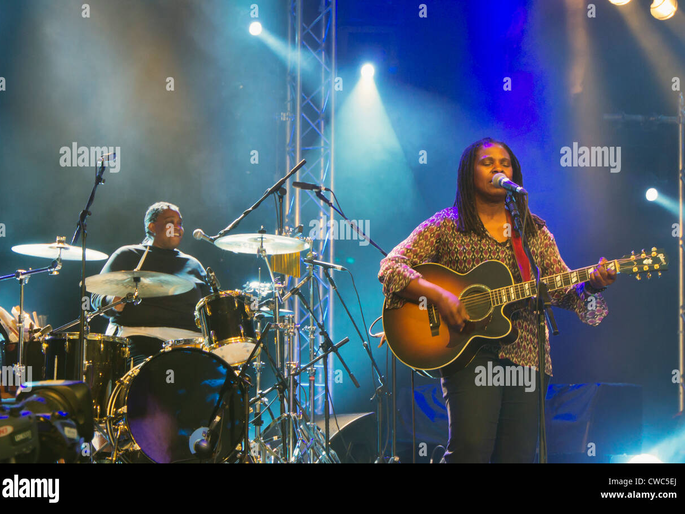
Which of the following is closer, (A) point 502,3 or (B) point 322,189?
(B) point 322,189

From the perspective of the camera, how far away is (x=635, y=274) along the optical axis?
3.24 m

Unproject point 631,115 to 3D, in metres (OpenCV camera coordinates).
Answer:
(3.92, -1.91, 8.30)

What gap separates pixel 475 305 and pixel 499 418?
580 millimetres

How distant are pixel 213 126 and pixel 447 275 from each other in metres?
5.78

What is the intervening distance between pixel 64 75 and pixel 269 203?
9.96 ft

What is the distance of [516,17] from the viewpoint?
8685 millimetres

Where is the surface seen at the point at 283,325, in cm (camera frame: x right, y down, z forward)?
(-49, 57, 508)

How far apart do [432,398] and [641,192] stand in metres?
4.29

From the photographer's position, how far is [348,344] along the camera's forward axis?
28.1 feet

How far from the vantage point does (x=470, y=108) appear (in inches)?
347

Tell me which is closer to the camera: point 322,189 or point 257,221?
point 322,189

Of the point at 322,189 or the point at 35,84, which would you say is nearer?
the point at 322,189

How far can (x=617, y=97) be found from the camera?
8465mm

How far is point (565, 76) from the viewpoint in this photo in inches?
333

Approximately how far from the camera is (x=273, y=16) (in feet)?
27.8

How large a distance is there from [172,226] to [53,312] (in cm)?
243

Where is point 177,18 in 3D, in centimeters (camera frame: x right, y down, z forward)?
(-221, -320, 818)

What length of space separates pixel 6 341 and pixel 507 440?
402 cm

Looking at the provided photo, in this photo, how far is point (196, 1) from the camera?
8.29 metres

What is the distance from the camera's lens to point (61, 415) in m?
2.12
